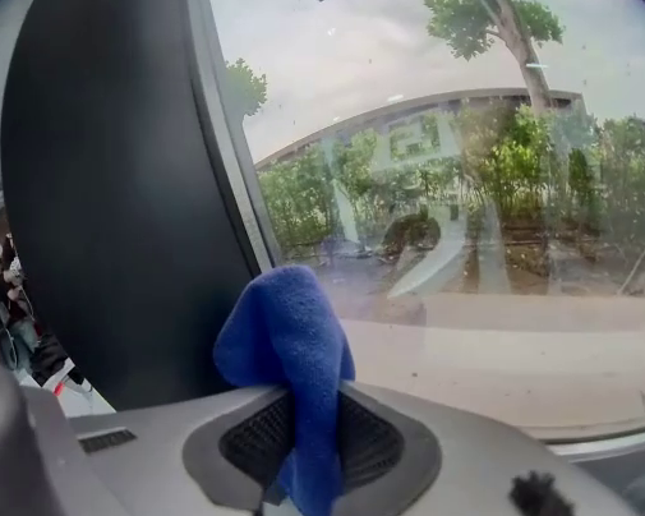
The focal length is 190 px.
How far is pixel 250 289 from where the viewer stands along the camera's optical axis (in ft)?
0.324

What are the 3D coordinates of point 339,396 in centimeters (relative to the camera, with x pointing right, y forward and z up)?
(0.8, 7.7, -6.6)

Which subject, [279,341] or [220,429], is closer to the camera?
[220,429]

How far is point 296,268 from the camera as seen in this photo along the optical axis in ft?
0.344

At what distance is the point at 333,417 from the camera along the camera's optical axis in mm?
76

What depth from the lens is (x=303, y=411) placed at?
7.6cm

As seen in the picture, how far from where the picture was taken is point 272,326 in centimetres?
9.3

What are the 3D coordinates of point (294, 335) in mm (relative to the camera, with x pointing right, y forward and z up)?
(-14, 89, -38)

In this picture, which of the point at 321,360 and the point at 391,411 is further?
the point at 321,360

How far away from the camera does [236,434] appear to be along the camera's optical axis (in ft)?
0.162

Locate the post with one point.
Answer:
(113, 188)

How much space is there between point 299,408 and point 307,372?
21 mm

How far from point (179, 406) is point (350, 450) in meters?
0.082

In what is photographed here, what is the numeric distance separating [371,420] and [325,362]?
33mm

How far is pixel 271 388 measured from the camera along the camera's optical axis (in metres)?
0.079

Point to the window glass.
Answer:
(494, 211)

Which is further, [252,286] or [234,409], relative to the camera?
[252,286]

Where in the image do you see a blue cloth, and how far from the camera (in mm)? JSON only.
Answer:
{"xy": [288, 341], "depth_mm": 88}

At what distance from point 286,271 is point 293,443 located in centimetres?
10.0

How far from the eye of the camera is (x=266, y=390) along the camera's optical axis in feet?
0.251
